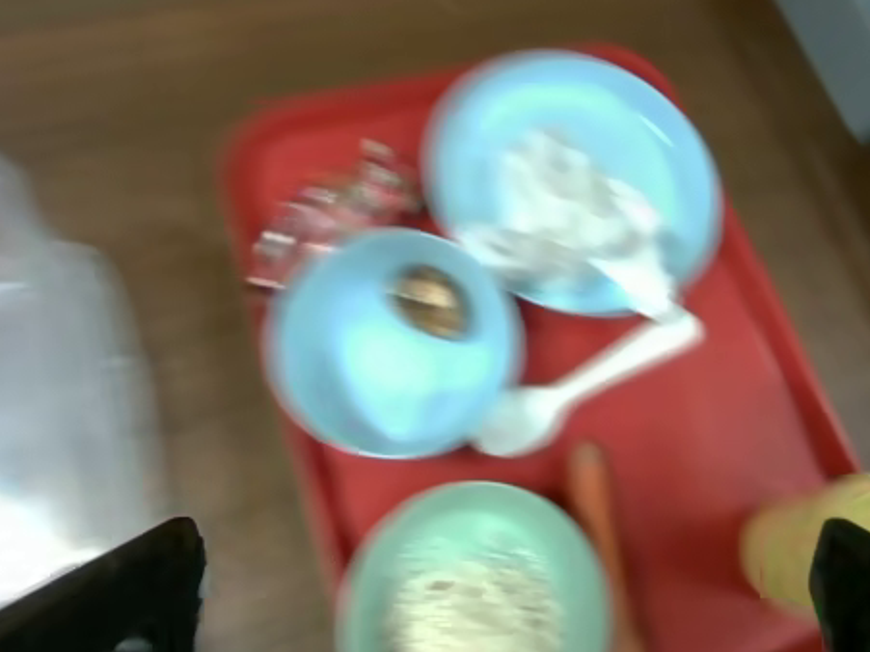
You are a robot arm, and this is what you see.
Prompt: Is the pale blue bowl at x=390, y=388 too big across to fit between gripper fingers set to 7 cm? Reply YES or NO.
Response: YES.

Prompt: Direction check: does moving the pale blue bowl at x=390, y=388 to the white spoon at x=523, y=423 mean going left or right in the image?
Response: Right.

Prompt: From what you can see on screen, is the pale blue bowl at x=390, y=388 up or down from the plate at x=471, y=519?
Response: Up.

